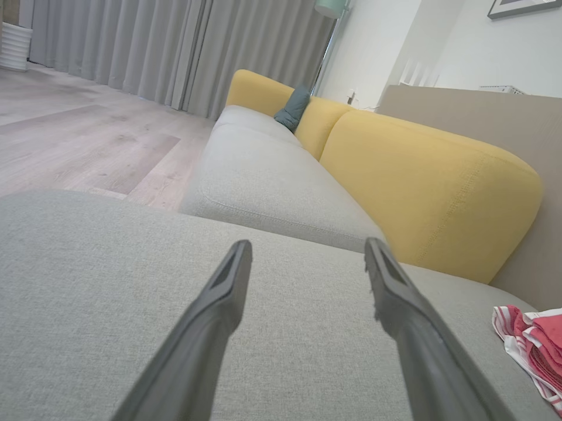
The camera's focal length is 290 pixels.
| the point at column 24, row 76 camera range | 2.580 m |
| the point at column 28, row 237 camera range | 0.320 m |
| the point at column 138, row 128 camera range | 2.235 m |
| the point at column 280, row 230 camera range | 0.685 m |
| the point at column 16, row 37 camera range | 2.533 m |
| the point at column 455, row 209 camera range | 0.689 m |
